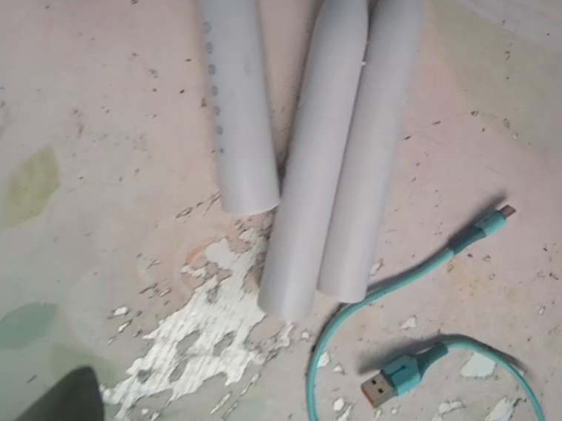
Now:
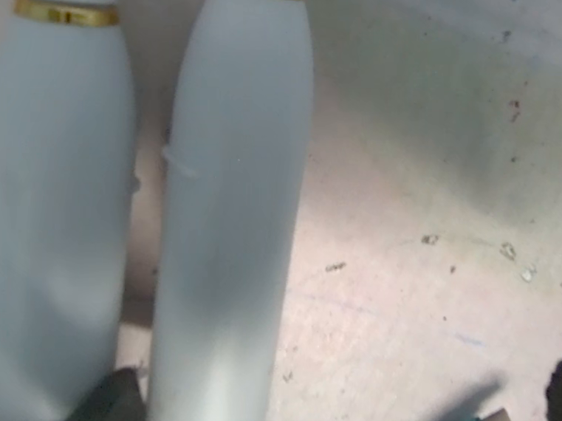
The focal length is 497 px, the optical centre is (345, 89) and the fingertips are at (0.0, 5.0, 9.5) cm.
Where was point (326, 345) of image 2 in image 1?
[430, 164]
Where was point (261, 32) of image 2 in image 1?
out of view
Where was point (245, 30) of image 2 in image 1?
out of view
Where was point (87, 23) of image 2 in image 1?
out of view
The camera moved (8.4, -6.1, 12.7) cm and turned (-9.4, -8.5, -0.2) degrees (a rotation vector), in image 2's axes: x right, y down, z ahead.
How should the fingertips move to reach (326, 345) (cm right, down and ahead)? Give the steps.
In image 1: (430, 164)
Lens distortion: small
With the camera's turn undone = (430, 164) rotated by (9.4, 8.5, 0.2) degrees = (507, 83)
Disparity in y = 83 − 345 = -262 px
Pixels from centre = 83 − 89 = -6 px
Depth = (focal length × move down − pixels from centre × move ahead) ÷ disparity = (497 × (-6.1) − (-6) × 12.7) ÷ (-262) = (-3031.7 − (-76.2)) ÷ (-262) = -2955.5 ÷ (-262) = 11.3 cm
Right of the camera ≈ -0.4 cm
Down from the camera ≈ 5.4 cm
Offset = (right, down, depth) − fingertips = (-0.4, 5.4, 11.3) − (0.0, 5.0, 9.5) = (-0.4, 0.4, 1.8) cm
Between the fingers? maybe
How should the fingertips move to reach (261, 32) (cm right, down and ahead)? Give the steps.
In image 1: out of view, so can't triangulate
Depth by eye ≈ 7.9 cm
Right of the camera = (x − centre x) × depth ÷ focal length = (261 − 345) × 7.9 ÷ 497 = -1.3 cm
Down from the camera = (y − centre y) × depth ÷ focal length = (32 − 89) × 7.9 ÷ 497 = -0.9 cm
Offset = (right, down, depth) − fingertips = (-1.3, -0.9, 7.9) − (0.0, 5.0, 9.5) = (-1.3, -5.9, -1.6) cm
Between the fingers? no
